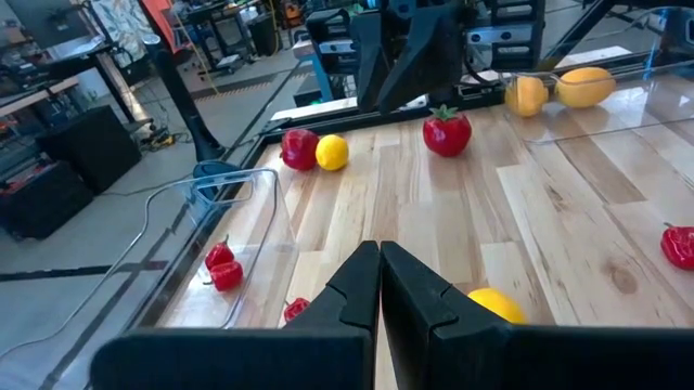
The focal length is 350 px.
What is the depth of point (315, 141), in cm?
58.1
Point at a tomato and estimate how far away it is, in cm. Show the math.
Position in the image: (447, 130)
Opposite edges: (426, 119), (467, 144)
Span in the image = √((467 − 426)² + (144 − 119)²) = 48 px
Real span ≈ 6.8 cm
Distance from the camera = focal length × real span ÷ span in the image = 350 × 6.8 ÷ 48 = 49.6 cm
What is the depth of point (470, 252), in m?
0.36
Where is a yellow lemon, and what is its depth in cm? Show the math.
Position in the image: (526, 95)
Opposite edges: (513, 82), (541, 110)
Span in the image = √((541 − 513)² + (110 − 82)²) = 40 px
Real span ≈ 5.9 cm
Distance from the camera = focal length × real span ÷ span in the image = 350 × 5.9 ÷ 40 = 51.6 cm
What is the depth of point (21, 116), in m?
3.02
